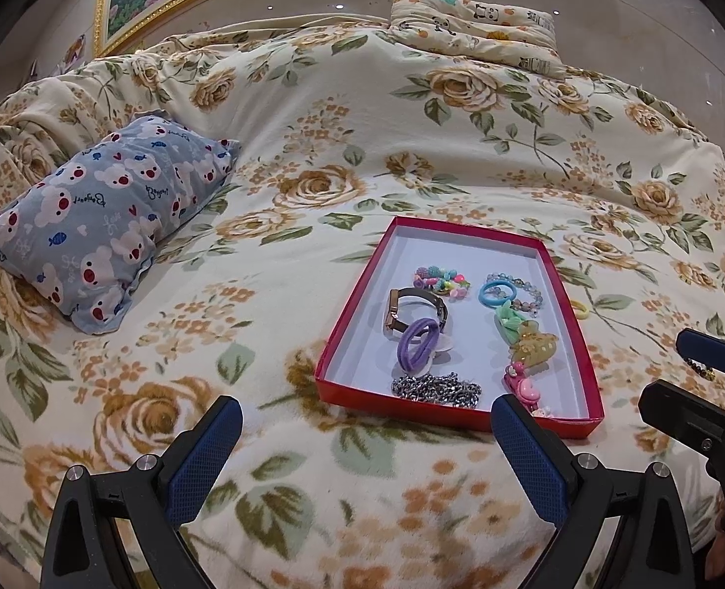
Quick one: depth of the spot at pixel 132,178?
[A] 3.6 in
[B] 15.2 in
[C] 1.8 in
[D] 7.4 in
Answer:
[B] 15.2 in
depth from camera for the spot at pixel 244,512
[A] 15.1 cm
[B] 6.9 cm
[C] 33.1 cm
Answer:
[A] 15.1 cm
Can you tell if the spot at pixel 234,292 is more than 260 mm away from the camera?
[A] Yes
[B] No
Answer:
[A] Yes
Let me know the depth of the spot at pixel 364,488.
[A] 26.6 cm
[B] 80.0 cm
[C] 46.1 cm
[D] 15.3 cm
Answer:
[D] 15.3 cm
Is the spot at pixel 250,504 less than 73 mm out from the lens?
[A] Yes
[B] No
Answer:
[B] No
